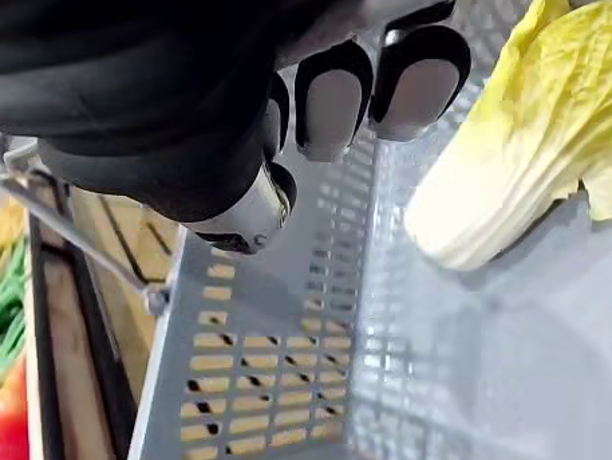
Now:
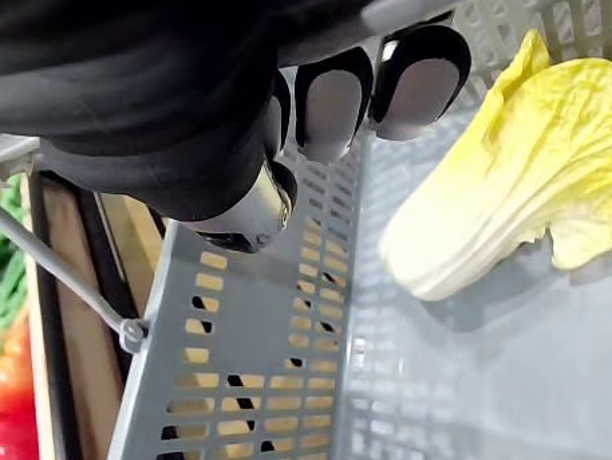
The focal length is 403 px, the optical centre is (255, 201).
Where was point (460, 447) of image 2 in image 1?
[379, 386]
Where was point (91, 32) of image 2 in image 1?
on the gripper
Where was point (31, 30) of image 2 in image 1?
on the gripper
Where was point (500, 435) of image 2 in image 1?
[409, 372]
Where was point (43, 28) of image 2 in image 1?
on the gripper
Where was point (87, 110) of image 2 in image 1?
on the gripper
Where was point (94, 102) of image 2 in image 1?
on the gripper
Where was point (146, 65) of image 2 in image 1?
on the gripper
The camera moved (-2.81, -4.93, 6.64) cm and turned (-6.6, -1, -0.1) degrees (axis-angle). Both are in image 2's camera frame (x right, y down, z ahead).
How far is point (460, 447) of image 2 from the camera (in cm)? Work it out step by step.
Same point in image 1: (379, 386)
Lens distortion: small
Without the rotation = (379, 386) rotated by (6.6, 1, 0.1) degrees = (381, 333)
Parallax in y = 333 - 447 = -114 px
Pixels from centre = 333 - 201 = 132 px
Depth = (focal length · move down - pixels from centre · move ahead) / parallax = (403 · (-4.93) - 132 · 6.64) / (-114) = (-1986.79 - 876.48) / (-114) = -2863.27 / (-114) = 25.1 cm
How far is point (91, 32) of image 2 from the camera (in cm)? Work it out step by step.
Same point in image 1: it moves with the camera, so can't triangulate
Depth ≈ 5.0 cm
